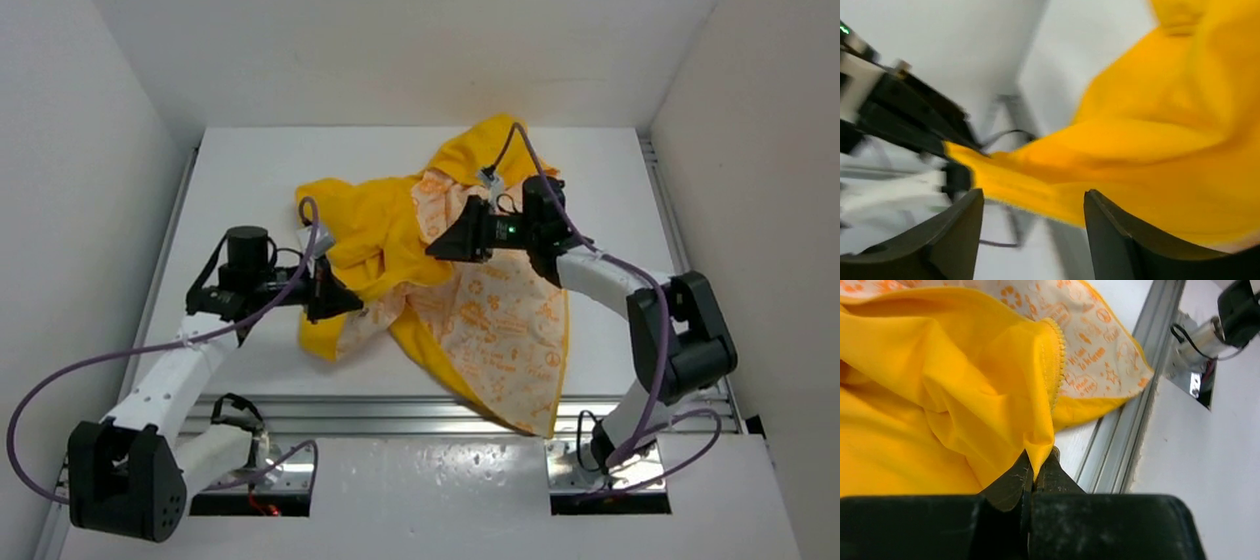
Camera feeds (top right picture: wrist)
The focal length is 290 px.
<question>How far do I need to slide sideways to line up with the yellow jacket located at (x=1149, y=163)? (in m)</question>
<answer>right 0.101 m</answer>
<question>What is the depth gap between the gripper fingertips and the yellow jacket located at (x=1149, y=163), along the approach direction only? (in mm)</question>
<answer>75 mm</answer>
